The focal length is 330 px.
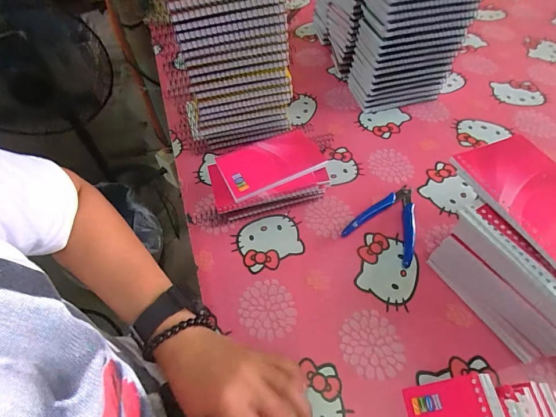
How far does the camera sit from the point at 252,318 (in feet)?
1.195

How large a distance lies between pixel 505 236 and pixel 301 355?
8.54 inches

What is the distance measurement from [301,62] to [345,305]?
0.511m

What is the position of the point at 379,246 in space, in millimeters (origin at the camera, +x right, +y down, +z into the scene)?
(125, 47, 409)

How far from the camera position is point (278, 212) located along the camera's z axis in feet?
1.461

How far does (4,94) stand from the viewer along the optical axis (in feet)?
3.084

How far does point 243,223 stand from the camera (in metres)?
0.440

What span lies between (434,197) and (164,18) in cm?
39.8

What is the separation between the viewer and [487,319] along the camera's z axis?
0.345 m

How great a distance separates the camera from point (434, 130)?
53.1 centimetres

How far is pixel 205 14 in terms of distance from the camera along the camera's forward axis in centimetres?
36.6

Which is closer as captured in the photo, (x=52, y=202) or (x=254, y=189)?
(x=52, y=202)

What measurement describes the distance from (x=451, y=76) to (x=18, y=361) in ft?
2.236

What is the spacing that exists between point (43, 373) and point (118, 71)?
5.506ft

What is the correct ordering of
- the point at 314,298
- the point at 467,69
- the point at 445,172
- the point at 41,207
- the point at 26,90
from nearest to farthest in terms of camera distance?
the point at 41,207 → the point at 314,298 → the point at 445,172 → the point at 467,69 → the point at 26,90

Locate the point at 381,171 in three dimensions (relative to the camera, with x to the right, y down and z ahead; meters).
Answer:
(0.149, -0.054, 0.480)

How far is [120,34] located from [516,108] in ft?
2.880

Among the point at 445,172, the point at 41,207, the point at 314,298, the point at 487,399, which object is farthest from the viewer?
the point at 445,172

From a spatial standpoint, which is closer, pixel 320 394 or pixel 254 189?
pixel 320 394

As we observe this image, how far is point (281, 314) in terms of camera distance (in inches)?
14.36

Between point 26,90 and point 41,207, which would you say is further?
point 26,90

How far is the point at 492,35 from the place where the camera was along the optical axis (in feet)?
2.256

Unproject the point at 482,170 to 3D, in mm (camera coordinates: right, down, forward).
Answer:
(185, -34, 301)
